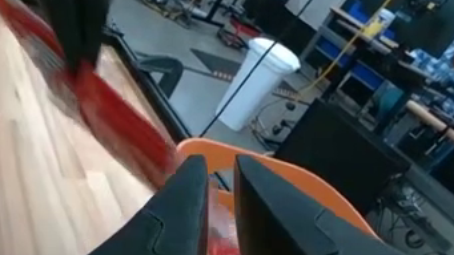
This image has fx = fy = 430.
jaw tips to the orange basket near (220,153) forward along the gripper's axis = 21.6 centimetres
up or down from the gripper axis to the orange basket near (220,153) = down
